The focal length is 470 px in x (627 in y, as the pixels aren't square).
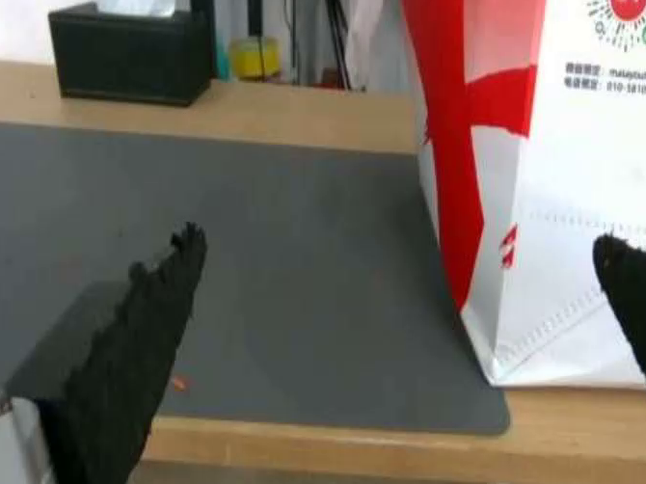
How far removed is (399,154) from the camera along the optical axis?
2.182 ft

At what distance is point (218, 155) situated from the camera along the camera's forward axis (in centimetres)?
61.1

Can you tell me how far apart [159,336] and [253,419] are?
0.210 meters

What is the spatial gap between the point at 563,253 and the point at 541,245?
0.014m

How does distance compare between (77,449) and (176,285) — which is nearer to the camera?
(77,449)

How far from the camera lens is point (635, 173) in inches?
9.71

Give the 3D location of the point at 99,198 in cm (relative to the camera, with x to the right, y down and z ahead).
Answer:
(-23.4, -3.4, 51.2)

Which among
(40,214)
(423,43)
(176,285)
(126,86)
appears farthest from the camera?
(126,86)

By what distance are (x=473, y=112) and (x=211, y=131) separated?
475 mm

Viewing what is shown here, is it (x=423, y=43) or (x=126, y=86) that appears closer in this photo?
(x=423, y=43)

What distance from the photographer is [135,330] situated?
9.8 centimetres

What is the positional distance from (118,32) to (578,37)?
66.5cm

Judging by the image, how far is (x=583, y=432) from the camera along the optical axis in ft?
0.985

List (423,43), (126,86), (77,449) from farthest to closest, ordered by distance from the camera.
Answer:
(126,86), (423,43), (77,449)

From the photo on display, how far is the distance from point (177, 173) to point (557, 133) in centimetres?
44.1

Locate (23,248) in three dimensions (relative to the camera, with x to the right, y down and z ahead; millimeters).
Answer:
(-265, 4, 435)

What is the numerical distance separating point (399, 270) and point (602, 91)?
0.238m

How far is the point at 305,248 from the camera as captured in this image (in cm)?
46.7

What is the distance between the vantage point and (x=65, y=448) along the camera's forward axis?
0.079m

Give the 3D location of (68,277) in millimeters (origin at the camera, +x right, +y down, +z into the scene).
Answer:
(-212, 23, 409)

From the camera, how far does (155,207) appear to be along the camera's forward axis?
503 millimetres

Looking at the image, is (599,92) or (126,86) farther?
(126,86)

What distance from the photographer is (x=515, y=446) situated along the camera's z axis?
0.292m
